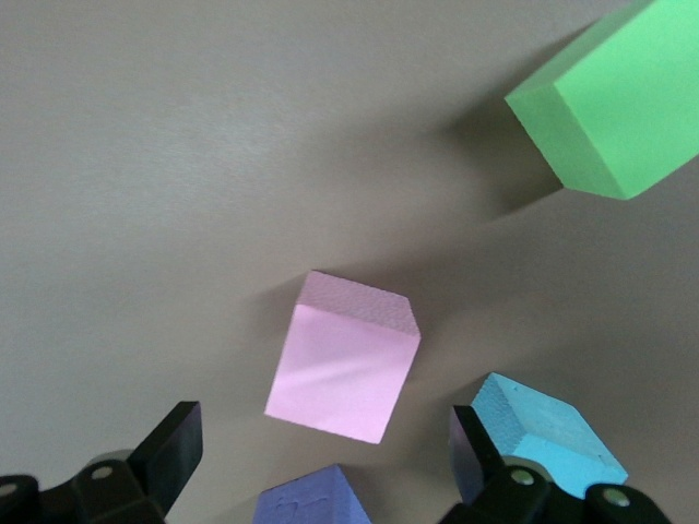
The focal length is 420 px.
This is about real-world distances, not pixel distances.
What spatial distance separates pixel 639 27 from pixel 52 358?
1.163 feet

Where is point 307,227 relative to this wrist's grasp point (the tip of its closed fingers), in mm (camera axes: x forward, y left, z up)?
(80, 16, 85)

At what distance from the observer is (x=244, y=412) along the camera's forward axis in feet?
0.917

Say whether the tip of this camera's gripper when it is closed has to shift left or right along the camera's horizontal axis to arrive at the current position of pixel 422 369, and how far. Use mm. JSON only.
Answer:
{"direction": "right", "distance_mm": 54}

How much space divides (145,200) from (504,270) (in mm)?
211

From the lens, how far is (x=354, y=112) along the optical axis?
22.6 centimetres

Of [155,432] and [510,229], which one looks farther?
[510,229]

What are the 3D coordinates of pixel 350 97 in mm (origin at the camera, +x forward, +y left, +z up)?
(224, 2, 90)

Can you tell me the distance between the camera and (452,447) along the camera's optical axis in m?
0.148

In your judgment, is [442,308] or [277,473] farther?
[277,473]

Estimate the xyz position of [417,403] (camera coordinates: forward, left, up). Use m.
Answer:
(0.276, -0.042, -0.089)

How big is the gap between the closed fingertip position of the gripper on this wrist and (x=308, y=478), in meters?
0.154

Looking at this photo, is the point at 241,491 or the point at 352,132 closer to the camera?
the point at 352,132

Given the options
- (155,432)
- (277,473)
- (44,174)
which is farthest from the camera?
(277,473)

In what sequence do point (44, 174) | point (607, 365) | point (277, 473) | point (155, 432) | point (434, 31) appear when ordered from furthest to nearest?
1. point (277, 473)
2. point (607, 365)
3. point (44, 174)
4. point (434, 31)
5. point (155, 432)

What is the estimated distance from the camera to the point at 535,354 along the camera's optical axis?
0.869 feet

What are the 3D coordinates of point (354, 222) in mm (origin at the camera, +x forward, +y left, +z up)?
(243, -1, 25)

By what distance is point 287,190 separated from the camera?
238mm

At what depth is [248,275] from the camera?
9.95 inches

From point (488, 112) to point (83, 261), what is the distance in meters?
0.248

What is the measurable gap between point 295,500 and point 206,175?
0.215 m

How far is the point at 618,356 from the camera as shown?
0.264m

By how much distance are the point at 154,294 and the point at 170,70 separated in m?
0.128

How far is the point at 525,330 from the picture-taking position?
0.260 m

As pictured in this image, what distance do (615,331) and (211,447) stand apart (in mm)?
274

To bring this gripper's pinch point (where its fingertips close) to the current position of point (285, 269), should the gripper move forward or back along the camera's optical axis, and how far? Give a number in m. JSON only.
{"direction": "forward", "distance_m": 0.087}

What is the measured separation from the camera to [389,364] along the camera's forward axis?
0.203m
